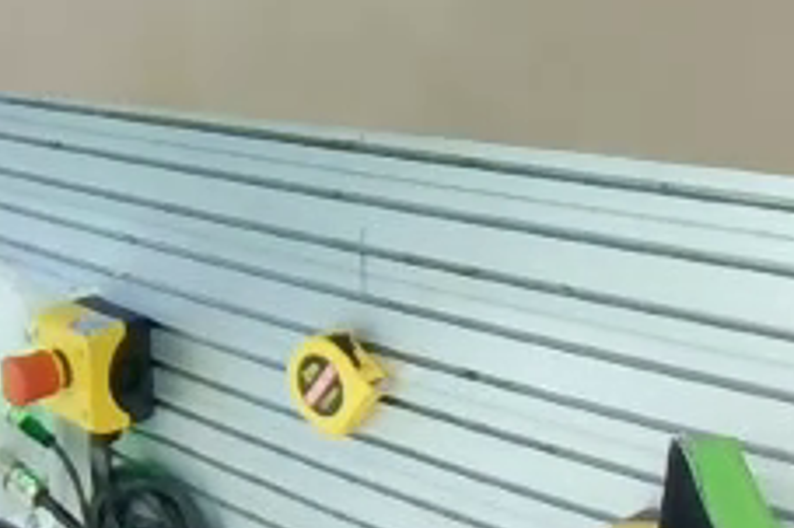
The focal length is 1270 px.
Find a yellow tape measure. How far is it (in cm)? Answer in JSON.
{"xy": [341, 379], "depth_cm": 74.1}
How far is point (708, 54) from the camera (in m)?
0.416
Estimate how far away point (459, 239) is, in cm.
68.8
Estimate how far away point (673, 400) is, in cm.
60.2
